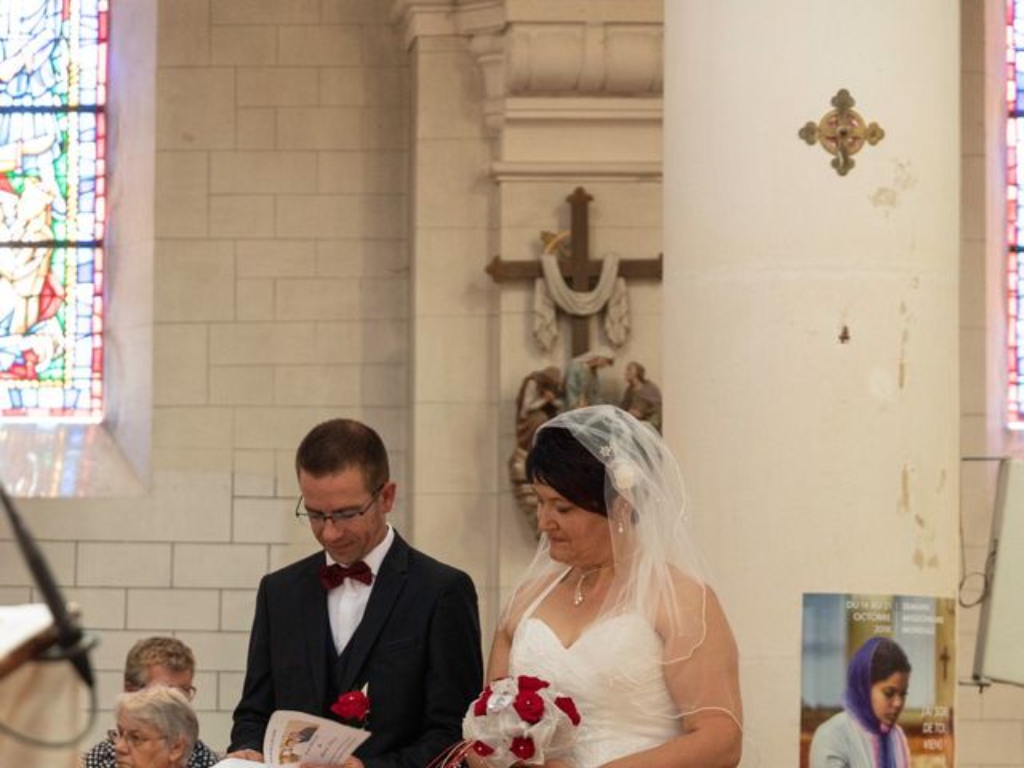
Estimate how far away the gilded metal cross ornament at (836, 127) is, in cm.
703.0
